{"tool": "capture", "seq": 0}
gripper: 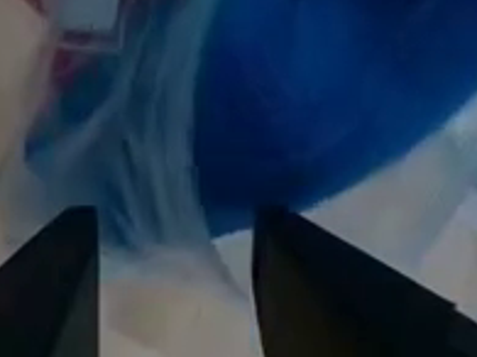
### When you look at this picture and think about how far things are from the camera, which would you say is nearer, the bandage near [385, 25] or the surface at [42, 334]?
surface at [42, 334]

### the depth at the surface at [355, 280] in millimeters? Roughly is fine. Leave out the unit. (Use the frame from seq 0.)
85

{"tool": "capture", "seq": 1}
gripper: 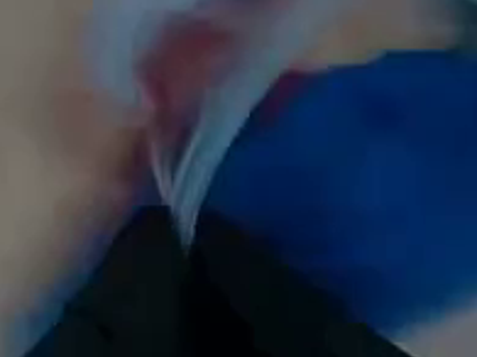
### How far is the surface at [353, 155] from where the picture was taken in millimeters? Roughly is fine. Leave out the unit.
115

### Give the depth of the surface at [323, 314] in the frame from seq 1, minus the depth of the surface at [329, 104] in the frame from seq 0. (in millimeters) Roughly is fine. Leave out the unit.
-36

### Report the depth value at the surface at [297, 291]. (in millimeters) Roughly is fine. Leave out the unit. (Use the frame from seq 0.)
89

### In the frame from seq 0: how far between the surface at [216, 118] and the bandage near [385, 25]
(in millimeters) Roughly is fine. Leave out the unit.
27

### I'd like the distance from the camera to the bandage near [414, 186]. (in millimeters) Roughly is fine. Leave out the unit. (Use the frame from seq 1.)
117

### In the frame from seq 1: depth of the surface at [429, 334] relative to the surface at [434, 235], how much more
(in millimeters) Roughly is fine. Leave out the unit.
249

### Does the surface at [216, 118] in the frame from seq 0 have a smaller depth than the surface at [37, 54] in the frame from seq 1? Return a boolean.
true

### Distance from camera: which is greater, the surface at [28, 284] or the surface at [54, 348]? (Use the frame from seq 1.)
surface at [28, 284]

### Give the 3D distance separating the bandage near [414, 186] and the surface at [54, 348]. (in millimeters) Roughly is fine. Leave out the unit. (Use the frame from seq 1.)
66

